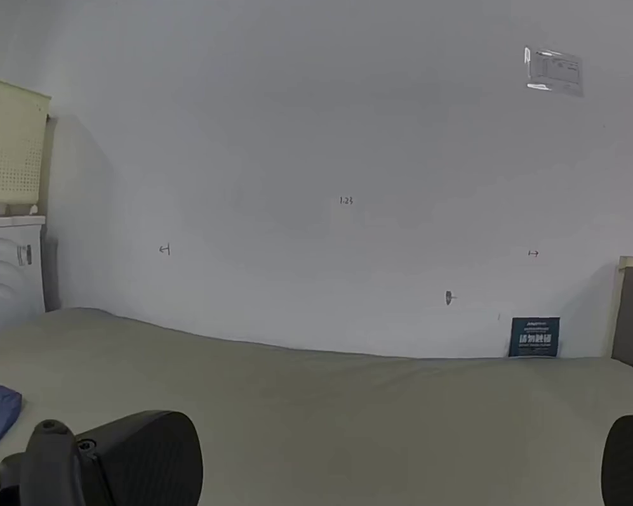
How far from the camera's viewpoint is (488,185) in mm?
1002

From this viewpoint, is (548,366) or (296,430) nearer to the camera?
(296,430)

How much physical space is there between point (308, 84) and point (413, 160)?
1.380 feet

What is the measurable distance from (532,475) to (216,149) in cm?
121.2

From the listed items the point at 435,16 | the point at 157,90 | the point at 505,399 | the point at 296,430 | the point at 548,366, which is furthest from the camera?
the point at 157,90

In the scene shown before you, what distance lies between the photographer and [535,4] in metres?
0.894

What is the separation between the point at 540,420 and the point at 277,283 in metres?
0.846

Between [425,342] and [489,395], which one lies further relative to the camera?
[425,342]

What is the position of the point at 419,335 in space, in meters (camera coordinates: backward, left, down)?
(-1.087, -0.319, 0.265)

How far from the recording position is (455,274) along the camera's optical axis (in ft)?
3.442

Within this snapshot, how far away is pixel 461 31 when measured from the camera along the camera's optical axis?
37.98 inches

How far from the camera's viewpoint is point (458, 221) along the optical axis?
103.2 cm

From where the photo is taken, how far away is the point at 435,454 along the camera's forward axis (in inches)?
21.55

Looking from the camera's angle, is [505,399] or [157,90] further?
[157,90]

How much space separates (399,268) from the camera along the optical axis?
1.081 metres

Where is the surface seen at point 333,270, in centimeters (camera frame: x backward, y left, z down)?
(-112.0, -5.2, 5.4)

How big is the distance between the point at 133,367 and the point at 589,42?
1.771 meters

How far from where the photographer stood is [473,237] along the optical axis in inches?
40.46

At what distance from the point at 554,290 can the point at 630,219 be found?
0.394 metres

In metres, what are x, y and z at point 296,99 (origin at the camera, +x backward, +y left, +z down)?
(-1.094, 0.081, -0.484)

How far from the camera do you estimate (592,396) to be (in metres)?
0.642

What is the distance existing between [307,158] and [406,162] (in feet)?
1.007

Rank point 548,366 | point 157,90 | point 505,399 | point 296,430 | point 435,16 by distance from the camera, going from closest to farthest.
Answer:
point 296,430 → point 505,399 → point 548,366 → point 435,16 → point 157,90
